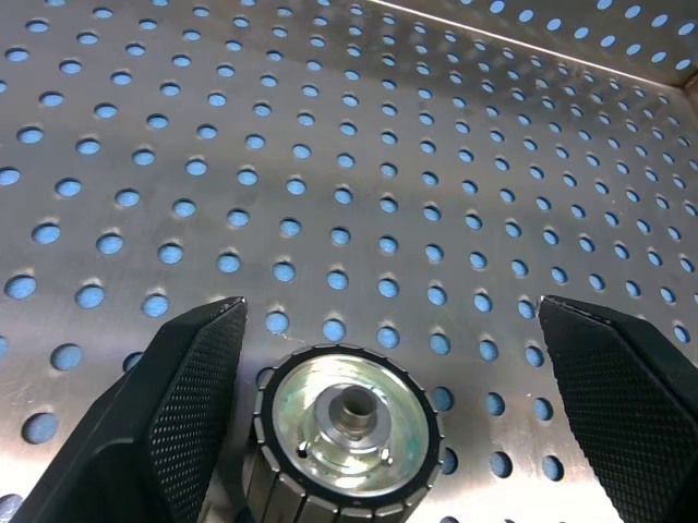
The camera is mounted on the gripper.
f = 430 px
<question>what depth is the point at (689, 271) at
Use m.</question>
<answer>Roughly 0.184 meters.</answer>
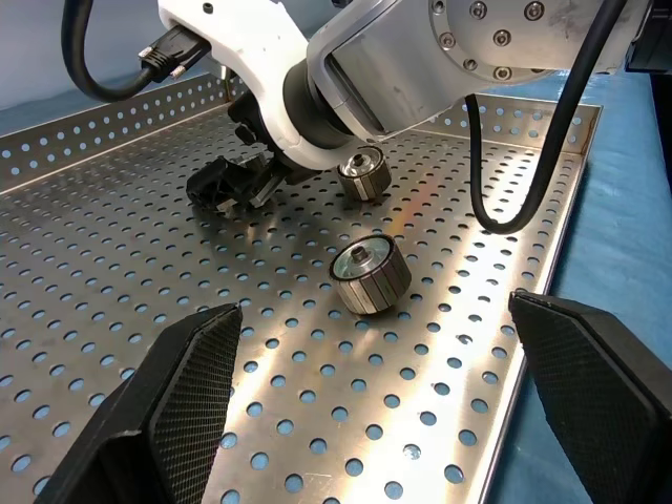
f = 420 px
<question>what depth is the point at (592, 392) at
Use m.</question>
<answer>Roughly 0.072 meters.</answer>
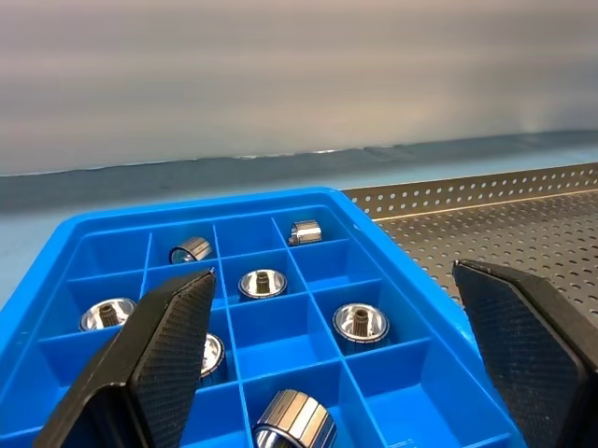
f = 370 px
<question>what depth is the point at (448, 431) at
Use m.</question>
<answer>Roughly 0.209 meters.</answer>
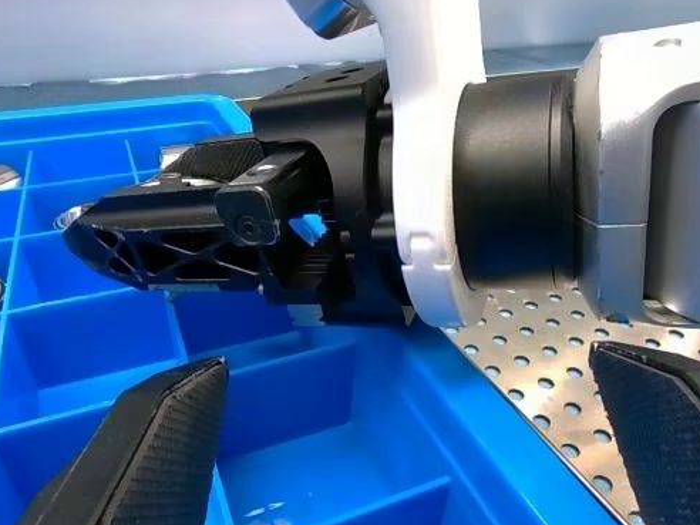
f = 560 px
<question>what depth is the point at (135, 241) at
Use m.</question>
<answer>Roughly 0.153 meters.</answer>
